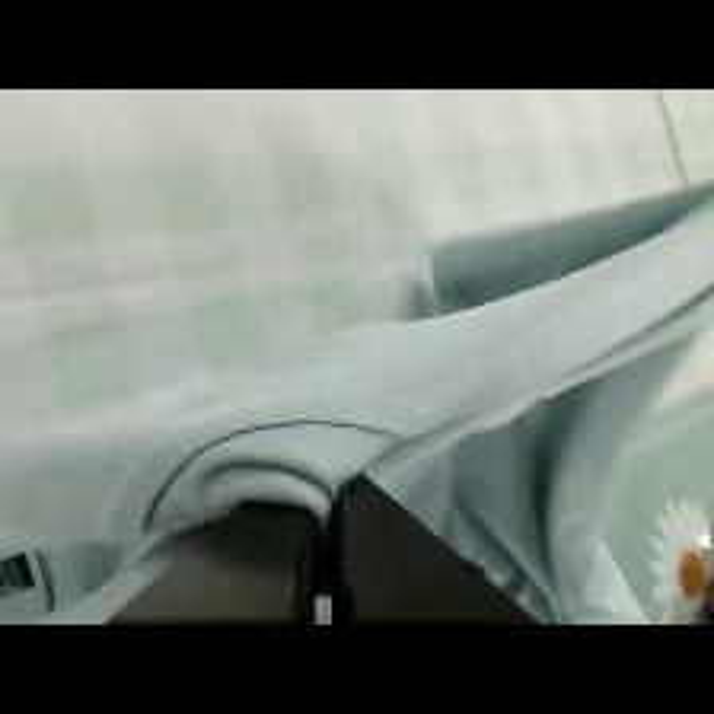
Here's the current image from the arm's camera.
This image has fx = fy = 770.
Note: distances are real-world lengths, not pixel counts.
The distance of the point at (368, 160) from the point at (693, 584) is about 42 cm.
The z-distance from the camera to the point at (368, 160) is 49 cm.
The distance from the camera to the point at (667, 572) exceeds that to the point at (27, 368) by 25 cm.
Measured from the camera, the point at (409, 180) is 51 cm away.
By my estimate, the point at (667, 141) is 71 cm from the camera.
